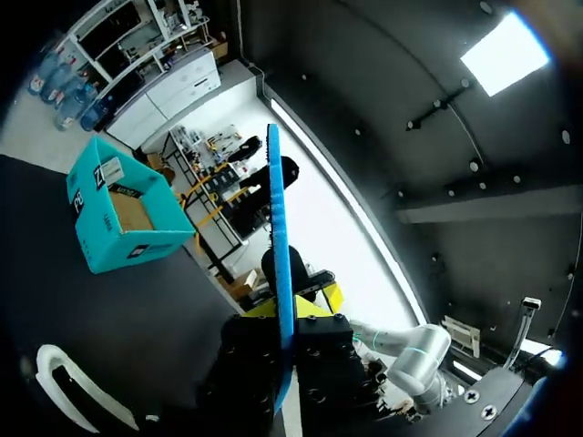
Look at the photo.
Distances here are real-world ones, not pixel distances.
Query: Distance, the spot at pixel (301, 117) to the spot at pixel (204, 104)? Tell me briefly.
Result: Straight line: 1.72 meters.
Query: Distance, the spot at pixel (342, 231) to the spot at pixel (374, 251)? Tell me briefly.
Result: Straight line: 0.77 meters.
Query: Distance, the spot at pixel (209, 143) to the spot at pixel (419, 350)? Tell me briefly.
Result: Straight line: 3.78 meters.
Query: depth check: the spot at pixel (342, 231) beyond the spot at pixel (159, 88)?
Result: Yes.
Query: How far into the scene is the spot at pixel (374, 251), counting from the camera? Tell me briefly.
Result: That's 3.36 meters.
